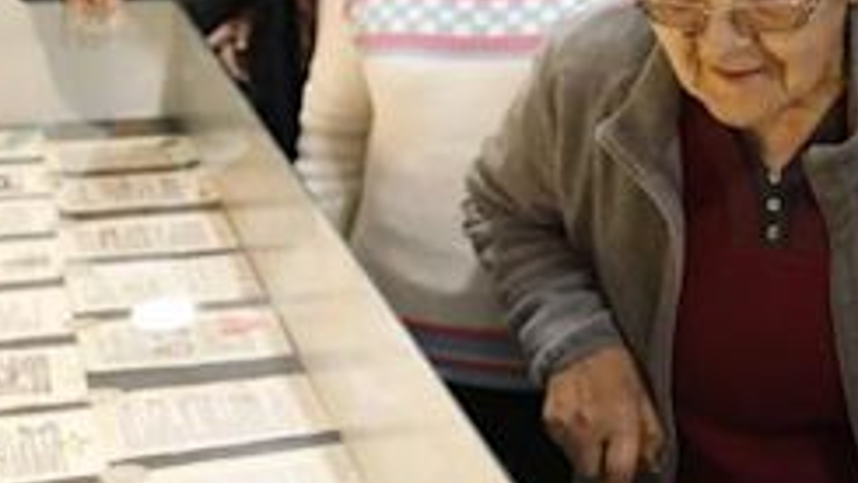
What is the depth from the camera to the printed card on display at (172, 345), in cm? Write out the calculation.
Edge pixels: (79, 351), (285, 331)
Actual size across the view ≈ 22.3 cm
Apparent size = √((285 − 79)² + (351 − 331)²) = 207 px
Focal length ≈ 1700 px
Depth = focal length × actual size ÷ apparent size = 1700 × 22.3 ÷ 207 = 183.1 cm
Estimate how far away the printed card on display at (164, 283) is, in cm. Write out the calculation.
Edge pixels: (68, 292), (257, 277)
Actual size across the view ≈ 22.0 cm
Apparent size = √((257 − 68)² + (292 − 277)²) = 190 px
Depth = focal length × actual size ÷ apparent size = 1700 × 22.0 ÷ 190 = 196.8 cm
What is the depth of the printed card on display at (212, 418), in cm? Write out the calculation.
Edge pixels: (100, 427), (322, 405)
Actual size across the view ≈ 21.8 cm
Apparent size = √((322 − 100)² + (427 − 405)²) = 223 px
Depth = focal length × actual size ÷ apparent size = 1700 × 21.8 ÷ 223 = 166.2 cm
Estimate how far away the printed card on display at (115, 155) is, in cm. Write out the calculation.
Edge pixels: (51, 158), (196, 150)
Actual size across the view ≈ 20.7 cm
Apparent size = √((196 − 51)² + (158 − 150)²) = 145 px
Depth = focal length × actual size ÷ apparent size = 1700 × 20.7 ÷ 145 = 242.7 cm
